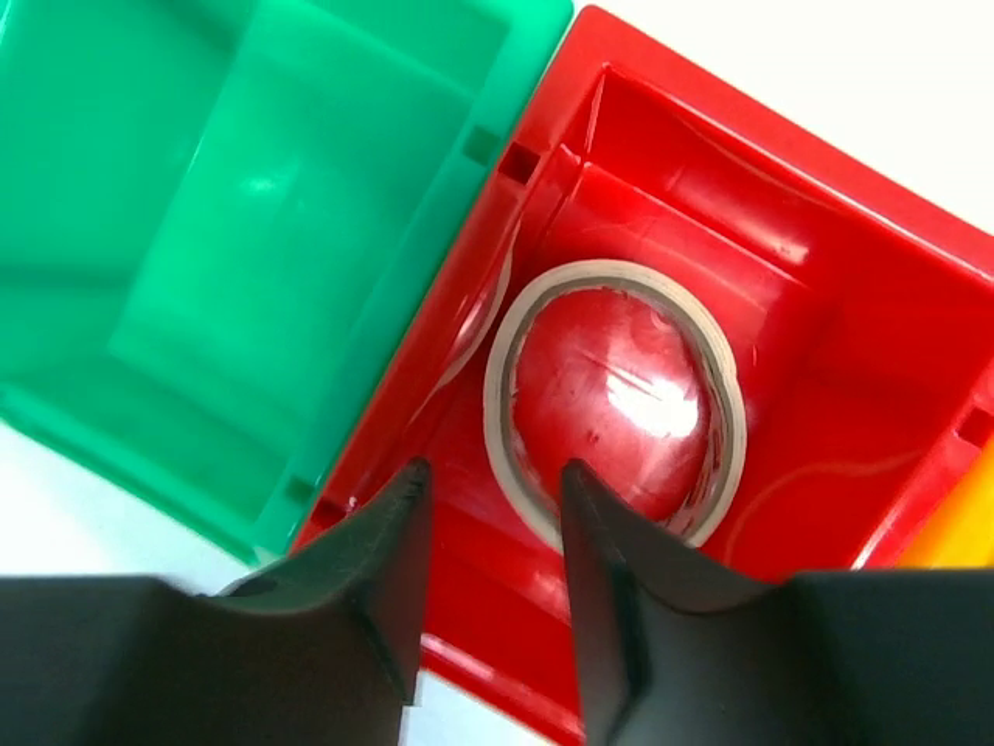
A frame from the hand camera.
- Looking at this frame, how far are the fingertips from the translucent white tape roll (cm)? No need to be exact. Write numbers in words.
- Eight centimetres
